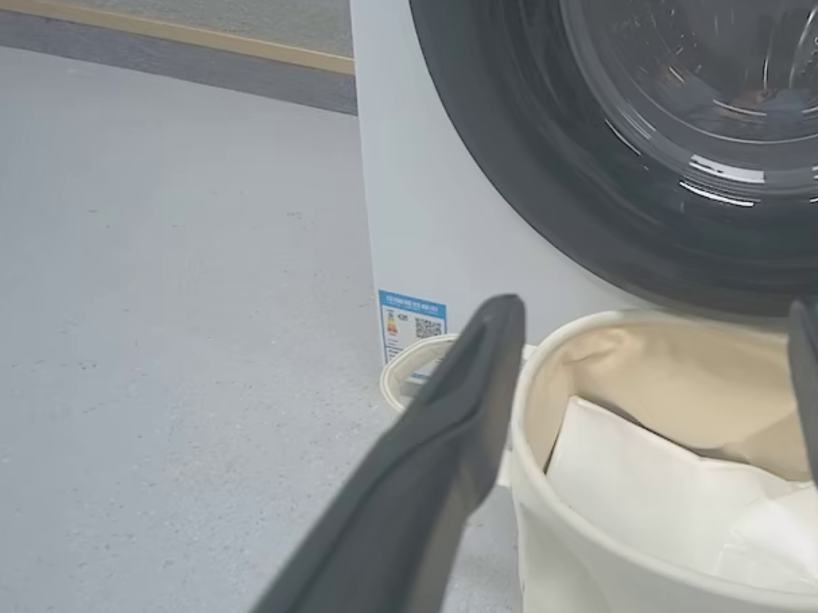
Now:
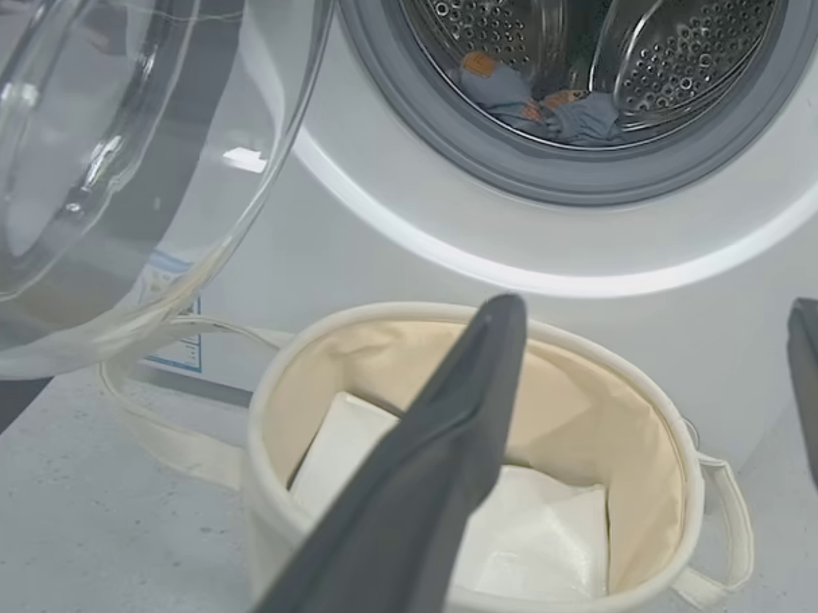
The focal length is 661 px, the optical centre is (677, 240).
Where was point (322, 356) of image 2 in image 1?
[559, 363]
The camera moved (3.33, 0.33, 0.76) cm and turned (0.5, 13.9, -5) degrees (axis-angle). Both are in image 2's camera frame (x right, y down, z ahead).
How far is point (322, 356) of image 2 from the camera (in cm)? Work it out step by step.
Match in image 1: (559, 363)
Lens distortion: small
With the camera's turn undone = (559, 363) rotated by (-0.5, -13.9, 5) degrees = (370, 360)
Parallax in x = 370 - 322 = 48 px
Pixels from centre = 370 - 677 = -307 px
Depth = (focal length · move right - pixels from centre · move ahead) / parallax = (661 · 3.33 - (-307) · 0.76) / 48 = (2201.13 - (-233.32)) / 48 = 2434.45 / 48 = 50.7 cm
